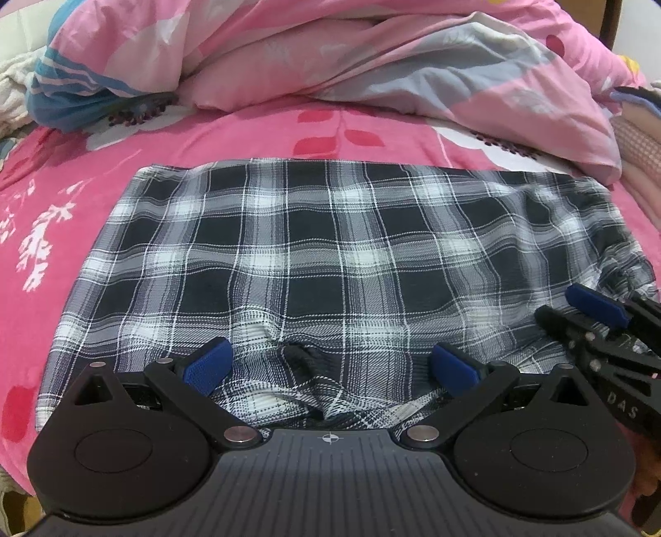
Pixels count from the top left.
Input: Point 324,25 or point 374,245: which one is nearer the camera?
Output: point 374,245
Input: Distance of point 433,73 from the lens (cm)?
Output: 33.9 centimetres
Input: Report the depth value at point 291,108. Use cm.
Output: 38.3 centimetres
Input: what's the real distance point 134,239 to point 291,108
Use cm.
Output: 29.4 centimetres
Input: What depth would a depth sensor at the camera report for point 158,169 (cm)?
Output: 24.9 centimetres
Input: Point 374,245 to point 433,73, how far (cm)?
Output: 31.1 centimetres
